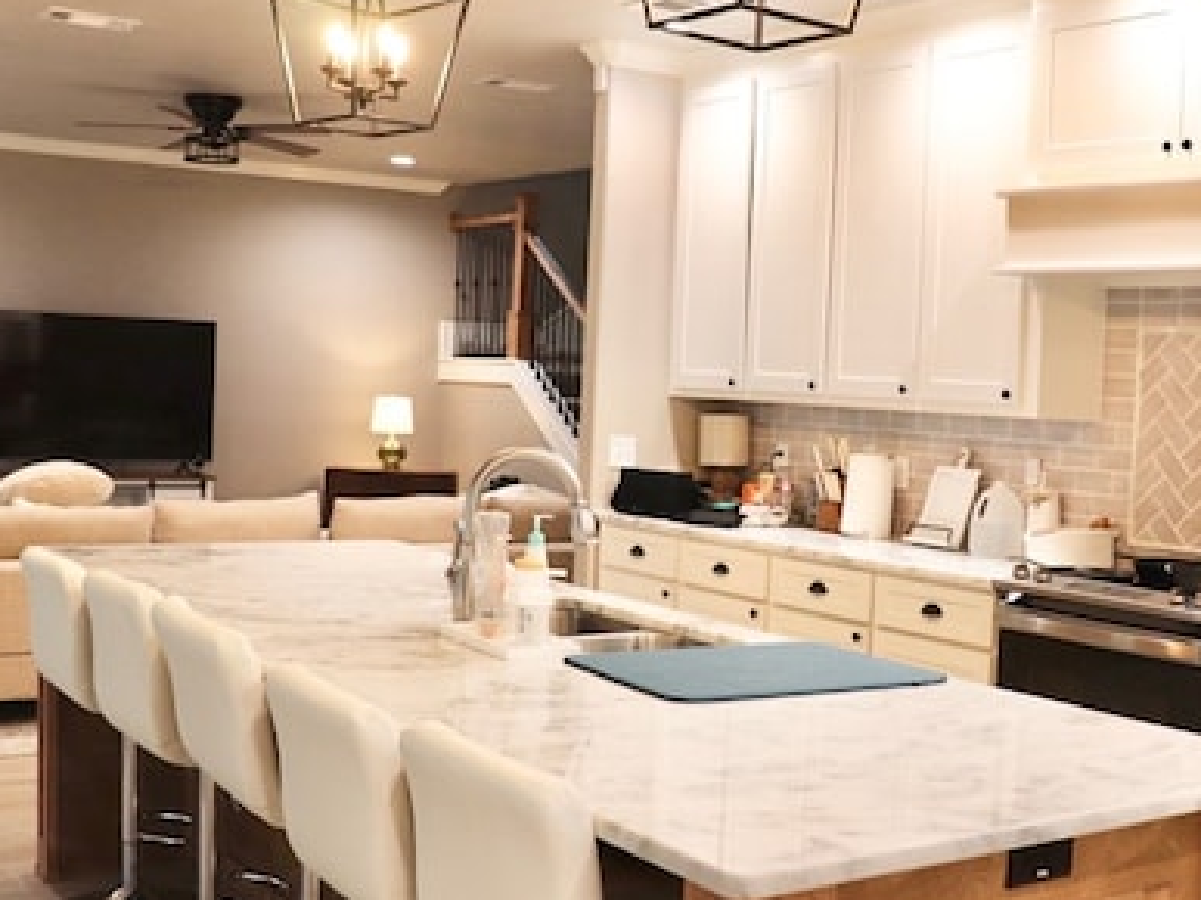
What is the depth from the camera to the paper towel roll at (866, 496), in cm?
594.1
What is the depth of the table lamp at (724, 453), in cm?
661.3
